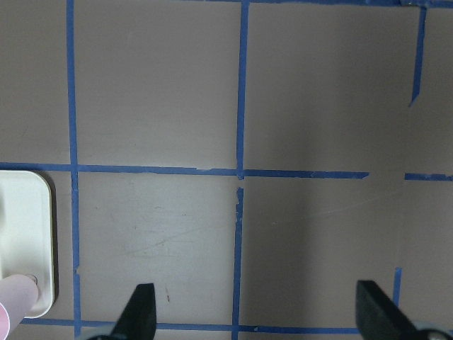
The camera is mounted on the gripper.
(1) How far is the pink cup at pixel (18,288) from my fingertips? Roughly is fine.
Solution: approx 0.44 m
